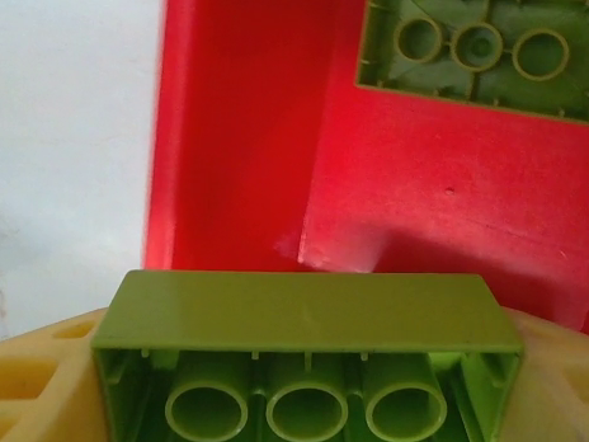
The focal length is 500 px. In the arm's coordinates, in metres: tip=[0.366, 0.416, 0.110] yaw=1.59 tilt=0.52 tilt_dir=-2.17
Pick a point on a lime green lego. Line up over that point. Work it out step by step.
Lime green lego: pixel (309, 360)
Where the gripper would land: (306, 335)
Gap right in the picture ≈ 0.008 m
Gap up in the picture ≈ 0.007 m (measured parallel to the ground, though from here the point appears below the landing spot)
Picture right, in the arm's axes = (cos(yaw), sin(yaw)) = (cos(1.59), sin(1.59)) = (-0.019, 1.000)
Picture up, in the arm's axes = (-sin(yaw), cos(yaw)) = (-1.000, -0.019)
Move = gap right · picture right + gap up · picture up = 0.008 · (-0.019, 1.000) + 0.007 · (-1.000, -0.019) = (-0.007, 0.008) m
New position = tip + move = (0.366, 0.416) + (-0.007, 0.008) = (0.359, 0.424) m
Distance to move = √((-0.007)² + 0.008²) = 0.011 m
Lined up already (within 0.02 m)? 0.011 < 0.02, so yes
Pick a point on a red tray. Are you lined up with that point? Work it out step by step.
Red tray: pixel (236, 107)
Where the gripper would land: (306, 335)
Gap right in the picture ≈ -0.034 m
Gap up in the picture ≈ 0.040 m
Picture right, in the arm's axes = (cos(yaw), sin(yaw)) = (cos(1.59), sin(1.59)) = (-0.019, 1.000)
Picture up, in the arm's axes = (-sin(yaw), cos(yaw)) = (-1.000, -0.019)
Move = gap right · picture right + gap up · picture up = -0.034 · (-0.019, 1.000) + 0.040 · (-1.000, -0.019) = (-0.039, -0.035) m
New position = tip + move = (0.366, 0.416) + (-0.039, -0.035) = (0.327, 0.381) m
Distance to move = √((-0.039)² + (-0.035)²) = 0.052 m
Lined up (within 0.02 m)? 0.052 ≥ 0.02, so no
